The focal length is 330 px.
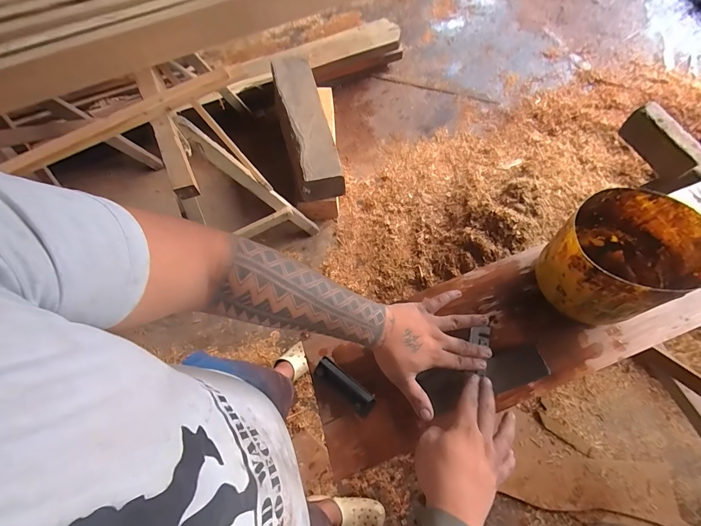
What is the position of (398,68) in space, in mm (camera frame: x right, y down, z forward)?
(323, -1318, 2236)

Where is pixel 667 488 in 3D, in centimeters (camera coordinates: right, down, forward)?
(114.6, 81.3, 119.3)

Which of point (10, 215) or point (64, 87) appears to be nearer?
point (10, 215)

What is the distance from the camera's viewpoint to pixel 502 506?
3.993 ft

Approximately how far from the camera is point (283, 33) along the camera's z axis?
237.9 centimetres

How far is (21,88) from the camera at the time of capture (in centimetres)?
87.8

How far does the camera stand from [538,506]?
3.977ft

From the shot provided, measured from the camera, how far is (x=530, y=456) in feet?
4.145

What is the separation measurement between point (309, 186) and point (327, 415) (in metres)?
1.110

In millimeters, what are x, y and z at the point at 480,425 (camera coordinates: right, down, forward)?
(171, 214, 434)

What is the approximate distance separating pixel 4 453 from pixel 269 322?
27.2 centimetres

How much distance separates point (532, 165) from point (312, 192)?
102.9 cm

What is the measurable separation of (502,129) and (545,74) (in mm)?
607

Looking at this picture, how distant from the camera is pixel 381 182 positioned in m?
1.774

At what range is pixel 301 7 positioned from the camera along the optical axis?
3.409ft

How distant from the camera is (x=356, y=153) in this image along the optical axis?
1.914 metres

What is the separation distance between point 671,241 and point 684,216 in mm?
46

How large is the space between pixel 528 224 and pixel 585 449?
89.1 centimetres

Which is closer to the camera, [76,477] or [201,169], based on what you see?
[76,477]

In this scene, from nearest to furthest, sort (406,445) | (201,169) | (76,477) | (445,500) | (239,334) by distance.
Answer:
(76,477) < (445,500) < (406,445) < (239,334) < (201,169)

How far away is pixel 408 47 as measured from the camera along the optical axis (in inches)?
92.09

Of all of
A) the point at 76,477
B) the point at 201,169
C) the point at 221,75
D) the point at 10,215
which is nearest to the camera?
the point at 76,477

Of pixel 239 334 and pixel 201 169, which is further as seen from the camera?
pixel 201 169
